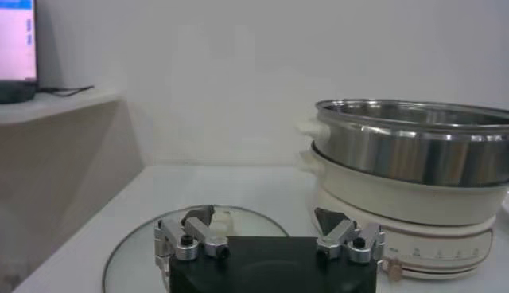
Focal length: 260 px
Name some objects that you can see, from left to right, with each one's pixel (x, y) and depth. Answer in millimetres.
1. black cable: [60, 91]; 674 mm
2. glass pot lid: [131, 267]; 401 mm
3. white electric cooker: [432, 232]; 333 mm
4. stainless steel steamer pot: [442, 144]; 298 mm

